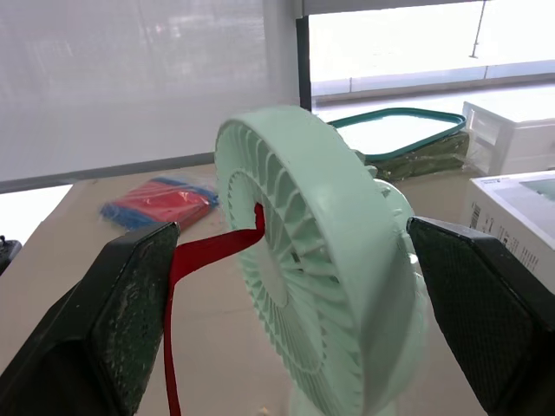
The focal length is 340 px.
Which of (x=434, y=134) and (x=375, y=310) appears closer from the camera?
(x=375, y=310)

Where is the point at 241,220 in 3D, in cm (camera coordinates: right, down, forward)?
(-1.8, 0.7, 16.9)

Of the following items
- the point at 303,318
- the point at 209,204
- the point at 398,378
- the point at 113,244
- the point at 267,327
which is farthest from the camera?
the point at 209,204

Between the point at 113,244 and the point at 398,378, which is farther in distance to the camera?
the point at 398,378

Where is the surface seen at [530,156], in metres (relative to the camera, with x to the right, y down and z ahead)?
(0.364, -0.071, 0.486)

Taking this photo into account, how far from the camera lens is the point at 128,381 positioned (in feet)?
0.211

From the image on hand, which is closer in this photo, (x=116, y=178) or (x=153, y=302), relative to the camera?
(x=153, y=302)

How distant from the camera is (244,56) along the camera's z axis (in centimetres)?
69.1

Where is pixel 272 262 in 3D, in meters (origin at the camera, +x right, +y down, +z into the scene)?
(-0.002, 0.026, 0.155)

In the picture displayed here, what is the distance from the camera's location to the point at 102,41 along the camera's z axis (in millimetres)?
622

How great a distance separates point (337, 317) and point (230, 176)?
8.6cm

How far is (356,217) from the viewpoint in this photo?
8.9cm

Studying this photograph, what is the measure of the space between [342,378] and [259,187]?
0.068 metres

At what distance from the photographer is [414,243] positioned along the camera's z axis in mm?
94

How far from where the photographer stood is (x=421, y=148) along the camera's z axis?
0.510 metres

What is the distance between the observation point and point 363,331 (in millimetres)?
85

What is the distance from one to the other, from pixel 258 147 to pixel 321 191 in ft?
0.092

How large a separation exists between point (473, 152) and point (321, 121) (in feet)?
1.750

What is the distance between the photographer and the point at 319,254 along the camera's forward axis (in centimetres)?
8.8

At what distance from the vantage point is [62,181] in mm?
696

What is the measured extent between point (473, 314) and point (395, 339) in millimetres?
26

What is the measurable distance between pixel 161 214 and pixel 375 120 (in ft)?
1.347

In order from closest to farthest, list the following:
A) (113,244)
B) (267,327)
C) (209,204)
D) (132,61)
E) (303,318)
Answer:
1. (113,244)
2. (303,318)
3. (267,327)
4. (209,204)
5. (132,61)
